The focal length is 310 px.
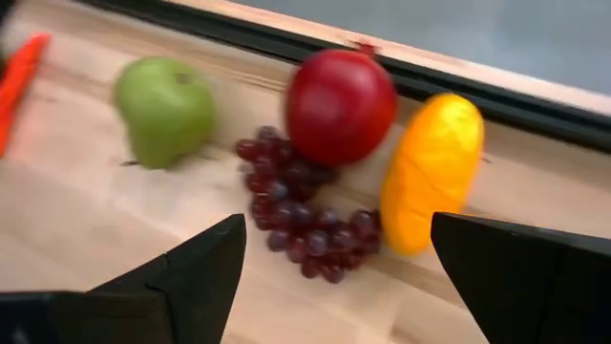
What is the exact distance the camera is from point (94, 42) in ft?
1.057

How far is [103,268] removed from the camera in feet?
0.906

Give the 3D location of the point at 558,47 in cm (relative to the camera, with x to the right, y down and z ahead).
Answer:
(18.9, -9.6, 23.5)

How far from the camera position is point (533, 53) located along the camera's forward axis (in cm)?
23.8

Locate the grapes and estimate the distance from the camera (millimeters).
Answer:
(301, 205), 217 millimeters

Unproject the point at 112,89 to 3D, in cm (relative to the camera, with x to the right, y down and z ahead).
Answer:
(-20.0, -8.3, 30.8)

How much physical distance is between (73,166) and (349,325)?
29.8 centimetres

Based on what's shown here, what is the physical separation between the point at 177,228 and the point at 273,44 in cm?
18.2

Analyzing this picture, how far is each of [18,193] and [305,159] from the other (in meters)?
0.305

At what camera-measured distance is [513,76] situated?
0.781ft

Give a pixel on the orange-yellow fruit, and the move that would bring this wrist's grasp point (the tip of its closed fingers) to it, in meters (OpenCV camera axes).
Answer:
(431, 170), offset (0.062, -0.019, 0.076)

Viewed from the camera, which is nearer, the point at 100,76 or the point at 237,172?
the point at 237,172

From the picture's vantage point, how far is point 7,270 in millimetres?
294

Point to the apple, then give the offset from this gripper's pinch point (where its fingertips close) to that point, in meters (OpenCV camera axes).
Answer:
[341, 105], offset (0.008, -0.059, 0.081)

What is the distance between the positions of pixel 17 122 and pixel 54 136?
0.052 metres

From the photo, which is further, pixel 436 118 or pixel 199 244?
pixel 436 118

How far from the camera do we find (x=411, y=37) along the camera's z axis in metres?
0.258

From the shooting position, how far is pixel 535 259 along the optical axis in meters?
0.066

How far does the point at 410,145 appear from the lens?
19.4cm

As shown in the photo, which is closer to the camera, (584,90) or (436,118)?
(436,118)
